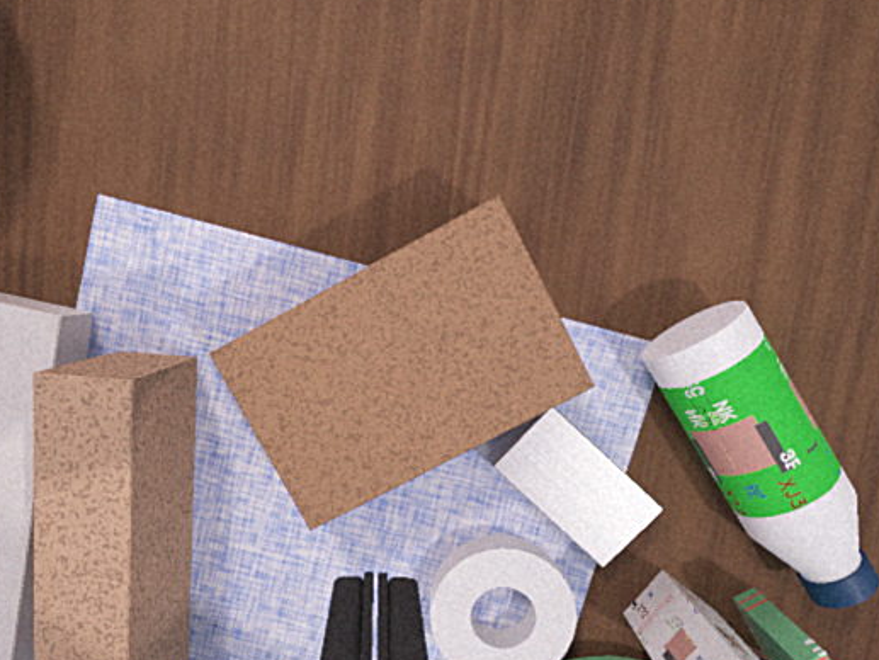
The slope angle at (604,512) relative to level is 0°.
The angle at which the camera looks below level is 85°.
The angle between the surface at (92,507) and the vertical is 90°.
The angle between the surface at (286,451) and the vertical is 90°.
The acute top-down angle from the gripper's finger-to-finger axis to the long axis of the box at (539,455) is 41°.
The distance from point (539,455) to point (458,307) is 8.7 cm.
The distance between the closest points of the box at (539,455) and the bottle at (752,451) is 2.7 cm.
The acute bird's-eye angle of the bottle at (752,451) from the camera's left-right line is 58°.
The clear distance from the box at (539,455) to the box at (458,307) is 0.7 cm.
